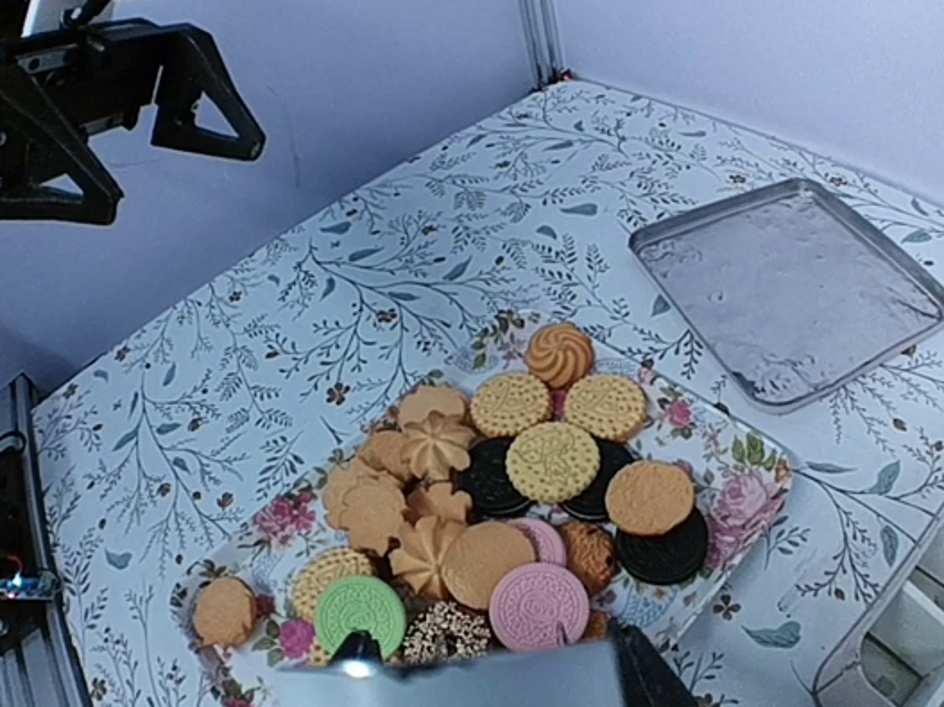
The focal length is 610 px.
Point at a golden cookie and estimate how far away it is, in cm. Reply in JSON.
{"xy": [552, 459], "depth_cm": 30.7}
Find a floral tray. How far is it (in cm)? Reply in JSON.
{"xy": [740, 468], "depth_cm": 30.2}
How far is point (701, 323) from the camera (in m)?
0.380
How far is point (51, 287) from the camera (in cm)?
50.2
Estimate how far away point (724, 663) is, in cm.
23.7
